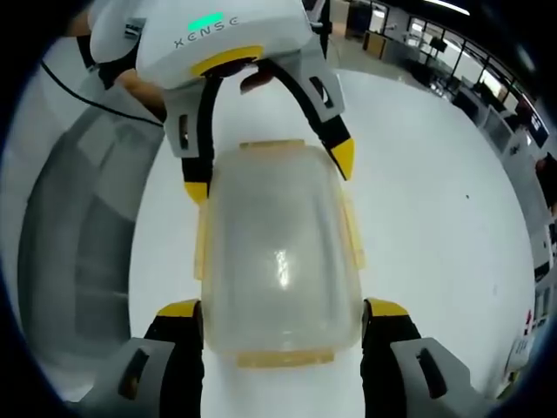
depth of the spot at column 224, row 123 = 0.291 meters
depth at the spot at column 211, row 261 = 0.128 meters
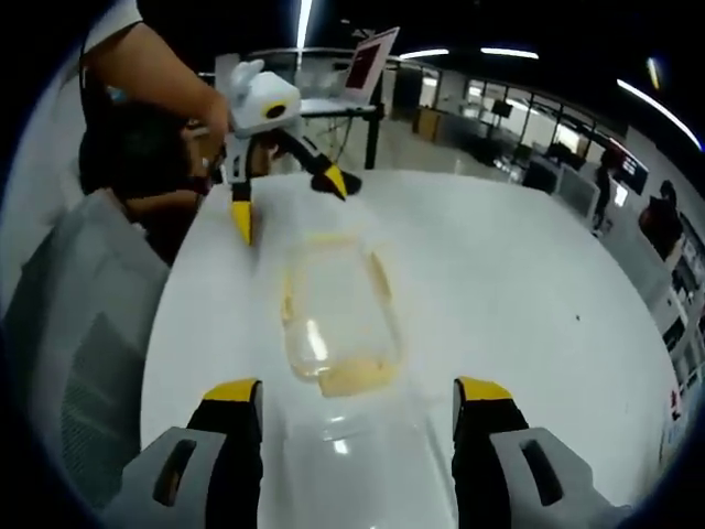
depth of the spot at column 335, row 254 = 0.298 meters
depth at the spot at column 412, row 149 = 3.302 meters
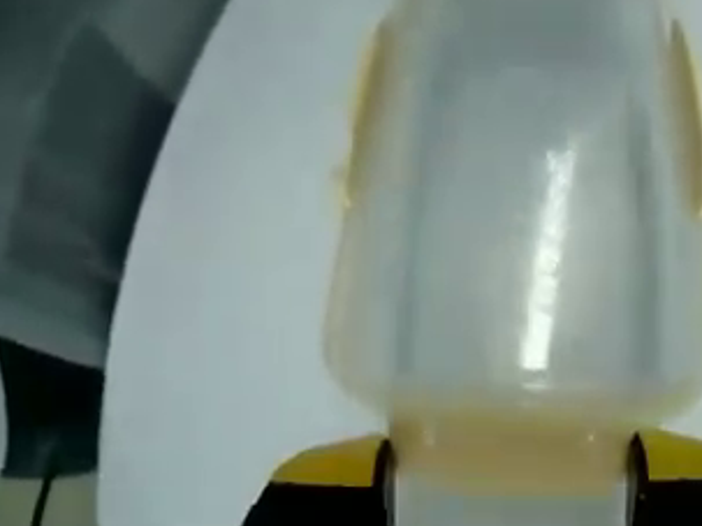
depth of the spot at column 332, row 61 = 0.268 meters
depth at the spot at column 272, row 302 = 0.236 meters
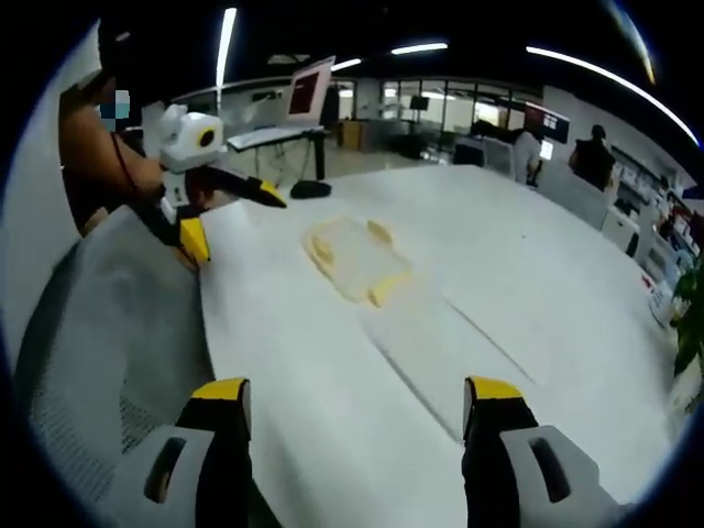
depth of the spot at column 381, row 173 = 0.706 meters
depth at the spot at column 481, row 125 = 3.400 meters
